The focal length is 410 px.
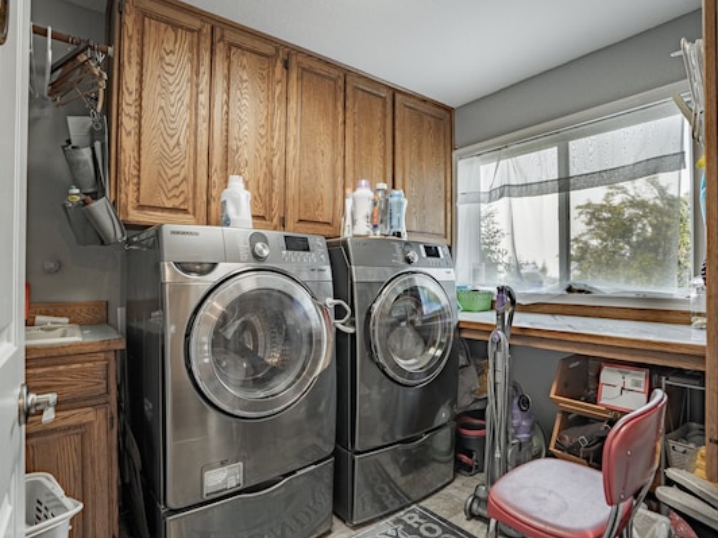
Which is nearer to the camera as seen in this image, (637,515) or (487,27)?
(637,515)

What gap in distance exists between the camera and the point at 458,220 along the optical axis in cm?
311

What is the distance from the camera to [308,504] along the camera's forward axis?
5.76 feet

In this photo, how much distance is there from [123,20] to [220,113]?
1.68ft

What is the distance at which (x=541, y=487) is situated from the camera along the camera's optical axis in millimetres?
1284

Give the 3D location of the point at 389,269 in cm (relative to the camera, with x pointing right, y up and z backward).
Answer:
(15, 0, -201)

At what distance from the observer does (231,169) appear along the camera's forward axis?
6.96ft

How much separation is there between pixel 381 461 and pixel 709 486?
4.60 feet

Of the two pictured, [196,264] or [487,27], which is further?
[487,27]

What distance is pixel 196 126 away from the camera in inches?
79.4

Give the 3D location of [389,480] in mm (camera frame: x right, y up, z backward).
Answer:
(150, -1022, -1981)

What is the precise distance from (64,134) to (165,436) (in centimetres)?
157

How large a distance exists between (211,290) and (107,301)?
972 millimetres

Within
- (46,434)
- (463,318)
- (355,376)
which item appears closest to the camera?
(46,434)

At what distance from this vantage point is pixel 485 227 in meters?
2.95

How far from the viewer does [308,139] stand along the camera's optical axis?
7.80ft

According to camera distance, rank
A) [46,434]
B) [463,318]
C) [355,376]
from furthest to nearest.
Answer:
[463,318] > [355,376] > [46,434]

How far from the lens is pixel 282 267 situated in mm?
1712

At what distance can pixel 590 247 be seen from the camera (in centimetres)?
237

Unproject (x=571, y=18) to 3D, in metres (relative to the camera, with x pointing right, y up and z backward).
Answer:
(1.05, 1.24, -1.99)

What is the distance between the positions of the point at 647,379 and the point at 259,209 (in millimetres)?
1997

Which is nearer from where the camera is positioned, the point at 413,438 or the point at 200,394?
the point at 200,394

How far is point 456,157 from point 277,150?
145 cm
